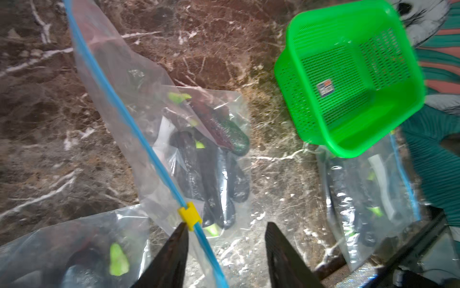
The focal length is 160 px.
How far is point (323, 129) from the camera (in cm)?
27.8
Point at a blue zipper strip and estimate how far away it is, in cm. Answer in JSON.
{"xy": [405, 177], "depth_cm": 48.0}
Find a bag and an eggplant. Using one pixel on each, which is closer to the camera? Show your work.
Bag: at (101, 243), depth ≈ 23.8 cm
Eggplant: at (230, 138), depth ≈ 32.4 cm
Compare the depths: 23.8 < 32.4
Closer: bag
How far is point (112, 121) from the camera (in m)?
0.260
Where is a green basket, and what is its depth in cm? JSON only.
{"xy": [348, 74], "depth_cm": 45.6}
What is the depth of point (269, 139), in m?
0.353
